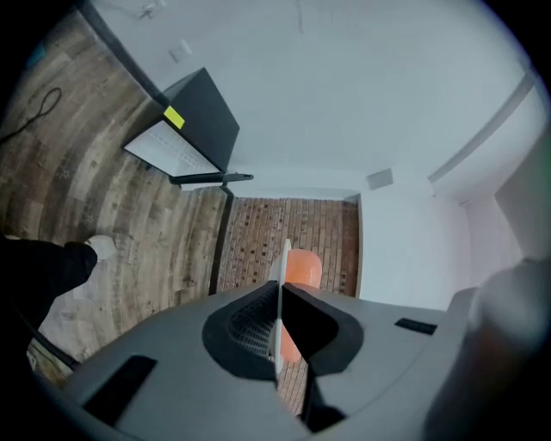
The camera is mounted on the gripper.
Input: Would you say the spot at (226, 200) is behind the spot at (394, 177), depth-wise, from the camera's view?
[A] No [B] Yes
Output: [B]
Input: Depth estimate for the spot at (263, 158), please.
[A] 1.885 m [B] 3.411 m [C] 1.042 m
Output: [C]
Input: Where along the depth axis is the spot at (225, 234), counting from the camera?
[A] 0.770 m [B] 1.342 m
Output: [B]
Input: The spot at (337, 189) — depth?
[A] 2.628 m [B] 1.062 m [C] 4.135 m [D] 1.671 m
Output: [B]
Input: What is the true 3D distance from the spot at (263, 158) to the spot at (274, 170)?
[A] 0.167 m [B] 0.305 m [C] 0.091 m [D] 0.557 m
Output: [A]
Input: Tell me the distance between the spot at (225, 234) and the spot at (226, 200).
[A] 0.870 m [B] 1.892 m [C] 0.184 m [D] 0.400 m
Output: [D]
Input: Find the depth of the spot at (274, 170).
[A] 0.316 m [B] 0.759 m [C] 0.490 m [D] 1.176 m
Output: [D]
